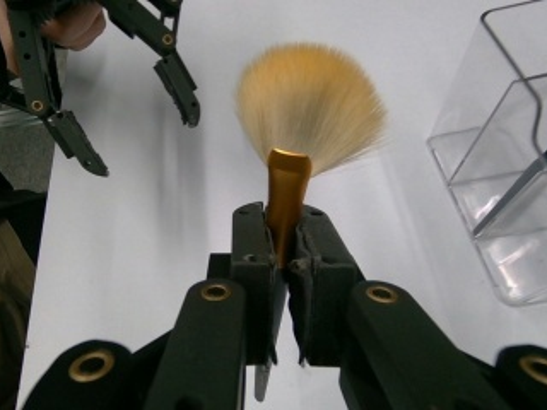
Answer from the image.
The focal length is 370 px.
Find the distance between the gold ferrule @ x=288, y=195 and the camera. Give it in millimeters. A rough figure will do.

about 90mm

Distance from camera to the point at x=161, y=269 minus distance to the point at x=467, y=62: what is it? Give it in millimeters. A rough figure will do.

about 39mm

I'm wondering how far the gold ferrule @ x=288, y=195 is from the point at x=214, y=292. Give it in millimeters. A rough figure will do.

about 30mm

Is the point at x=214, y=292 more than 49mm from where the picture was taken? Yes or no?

yes

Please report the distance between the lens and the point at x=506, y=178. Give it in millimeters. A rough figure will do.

about 203mm

